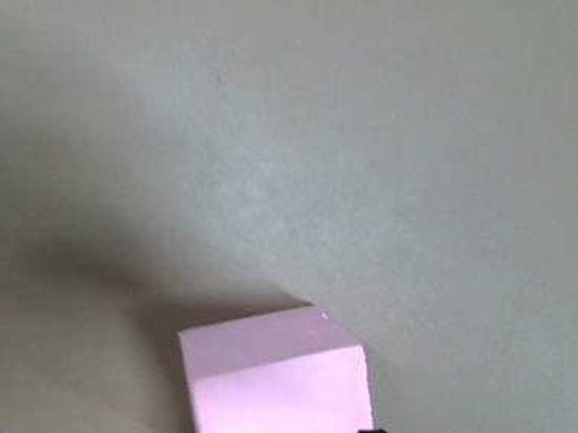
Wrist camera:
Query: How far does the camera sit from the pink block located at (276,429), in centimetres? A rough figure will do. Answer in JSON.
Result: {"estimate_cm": 20}
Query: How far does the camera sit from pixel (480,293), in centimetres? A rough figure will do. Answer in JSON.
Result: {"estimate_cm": 29}
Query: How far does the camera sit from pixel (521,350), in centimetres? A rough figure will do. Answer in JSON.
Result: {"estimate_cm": 30}
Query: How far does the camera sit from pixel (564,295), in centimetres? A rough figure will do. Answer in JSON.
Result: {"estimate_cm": 30}
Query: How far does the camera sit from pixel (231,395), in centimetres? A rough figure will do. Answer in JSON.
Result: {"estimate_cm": 20}
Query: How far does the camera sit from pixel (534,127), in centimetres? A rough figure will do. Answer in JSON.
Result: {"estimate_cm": 29}
